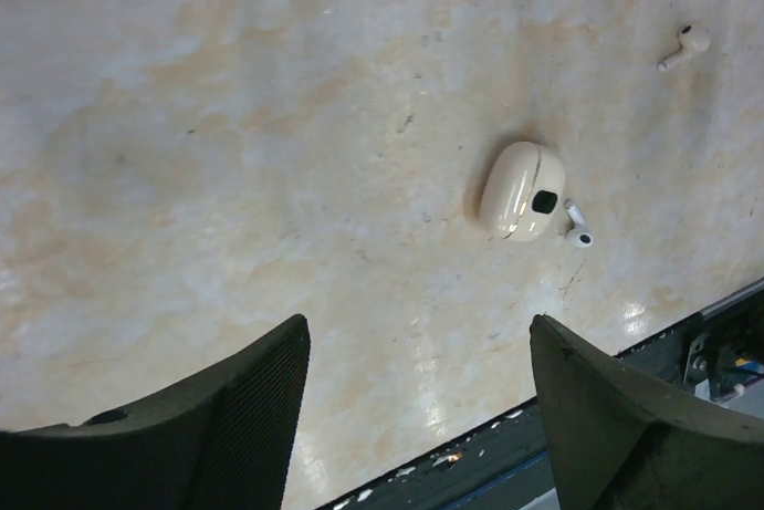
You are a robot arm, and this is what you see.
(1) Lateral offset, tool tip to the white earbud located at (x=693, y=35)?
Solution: 0.162 meters to the right
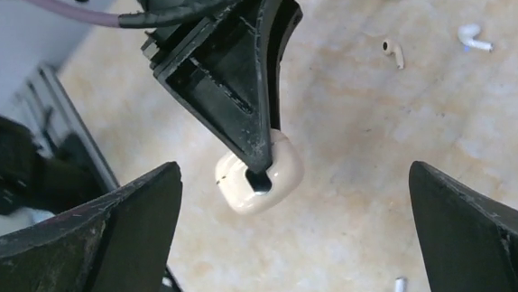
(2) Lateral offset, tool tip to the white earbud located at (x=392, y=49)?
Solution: 0.082 meters to the right
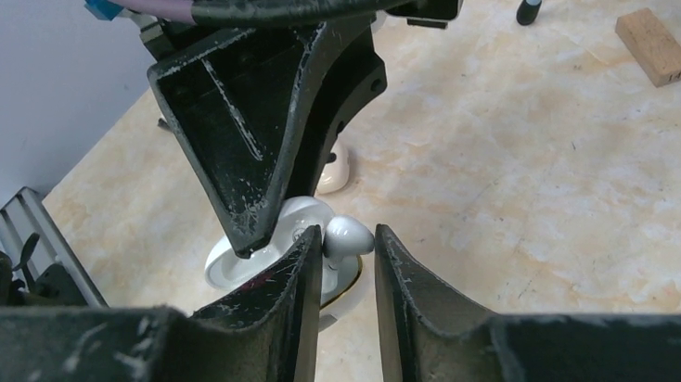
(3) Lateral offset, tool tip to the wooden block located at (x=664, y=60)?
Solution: 0.245 meters to the right
